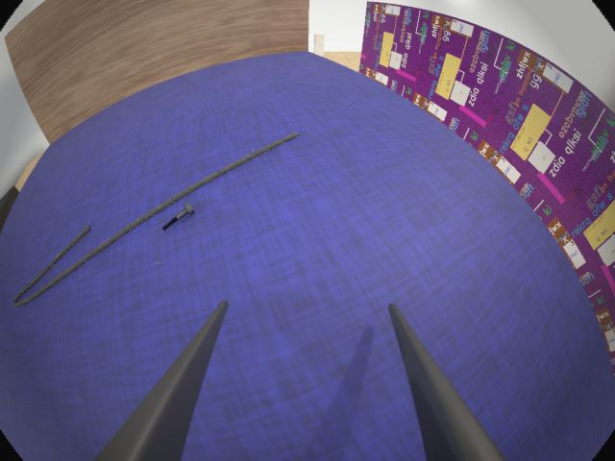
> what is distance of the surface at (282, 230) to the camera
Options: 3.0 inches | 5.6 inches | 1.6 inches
5.6 inches
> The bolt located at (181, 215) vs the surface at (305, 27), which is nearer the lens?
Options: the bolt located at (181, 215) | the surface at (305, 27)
the bolt located at (181, 215)
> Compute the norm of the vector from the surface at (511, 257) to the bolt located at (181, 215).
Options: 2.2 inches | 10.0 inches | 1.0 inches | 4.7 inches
10.0 inches
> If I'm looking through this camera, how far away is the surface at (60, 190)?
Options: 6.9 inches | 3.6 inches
6.9 inches
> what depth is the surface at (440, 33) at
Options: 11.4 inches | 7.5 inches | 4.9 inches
11.4 inches
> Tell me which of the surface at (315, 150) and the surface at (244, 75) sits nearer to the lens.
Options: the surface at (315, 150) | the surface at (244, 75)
the surface at (315, 150)
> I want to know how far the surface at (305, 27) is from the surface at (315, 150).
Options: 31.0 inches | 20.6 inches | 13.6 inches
20.6 inches
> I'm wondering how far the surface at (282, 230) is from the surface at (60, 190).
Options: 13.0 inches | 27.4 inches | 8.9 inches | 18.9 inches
13.0 inches
